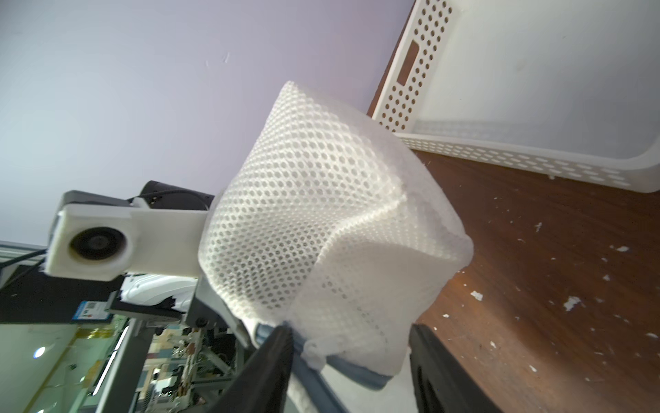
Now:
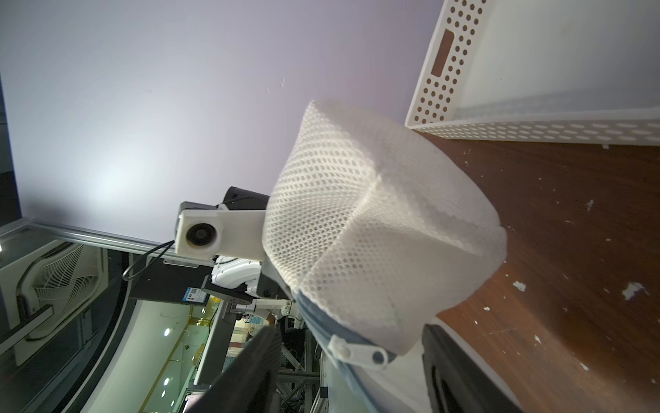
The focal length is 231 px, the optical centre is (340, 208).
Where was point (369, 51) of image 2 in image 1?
[328, 44]
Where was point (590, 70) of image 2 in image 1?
[540, 107]
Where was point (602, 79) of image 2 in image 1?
[550, 118]
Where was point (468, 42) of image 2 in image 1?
[431, 57]
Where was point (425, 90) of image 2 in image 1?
[390, 97]
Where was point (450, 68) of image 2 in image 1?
[413, 79]
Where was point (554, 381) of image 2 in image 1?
[507, 381]
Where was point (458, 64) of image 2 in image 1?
[420, 77]
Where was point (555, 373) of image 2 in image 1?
[508, 375]
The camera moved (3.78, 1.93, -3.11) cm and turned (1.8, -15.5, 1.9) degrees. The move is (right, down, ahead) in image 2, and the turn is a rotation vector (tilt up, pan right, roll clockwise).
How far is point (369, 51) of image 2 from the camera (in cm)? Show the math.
In image 1: (328, 44)
Lens distortion: small, but non-square pixels can throw off triangulation
Depth by eye ≈ 59.7 cm
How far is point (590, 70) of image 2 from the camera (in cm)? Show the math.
In image 1: (540, 107)
Lens distortion: small, but non-square pixels can throw off triangulation
Depth by eye ≈ 22.2 cm
